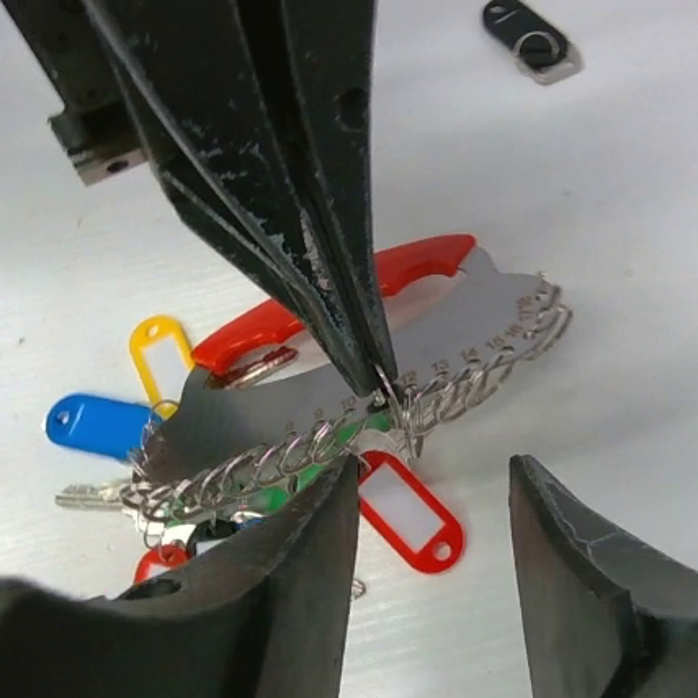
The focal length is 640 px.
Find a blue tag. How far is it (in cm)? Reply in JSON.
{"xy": [89, 424], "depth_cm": 24.4}
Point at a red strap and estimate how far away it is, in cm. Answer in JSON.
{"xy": [267, 326], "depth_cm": 23.9}
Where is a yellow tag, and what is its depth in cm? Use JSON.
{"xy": [157, 327], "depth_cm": 25.9}
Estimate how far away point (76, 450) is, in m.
0.245
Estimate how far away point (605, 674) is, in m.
0.063
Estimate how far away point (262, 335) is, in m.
0.238
